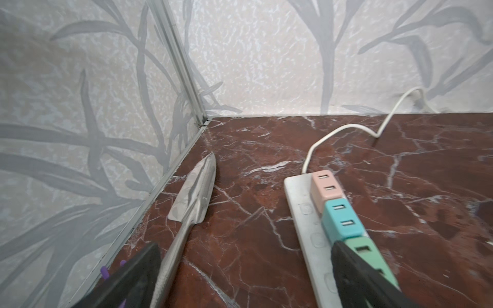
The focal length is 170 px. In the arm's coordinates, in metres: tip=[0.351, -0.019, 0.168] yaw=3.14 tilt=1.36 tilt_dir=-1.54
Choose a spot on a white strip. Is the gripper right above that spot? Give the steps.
White strip: at (298, 197)
Spot straight below the gripper: below the image
Gap right in the image: about 0.060 m
Gap up in the image: about 0.121 m
Image right, in the arm's axes = (cos(yaw), sin(yaw)) = (cos(3.14), sin(3.14)) = (-1.000, 0.002)
Image up, in the arm's axes = (-sin(yaw), cos(yaw)) = (-0.002, -1.000)
Move = gap right * image right + gap up * image up = 0.060 * (-1.000, 0.002) + 0.121 * (-0.002, -1.000) = (-0.060, -0.121) m
Target = tip + move = (0.351, -0.019) + (-0.060, -0.121) = (0.291, -0.140) m
Length of the move = sqrt((-0.060)^2 + (-0.121)^2) = 0.135 m
Lined up (within 0.02 m)? 0.135 >= 0.02, so no
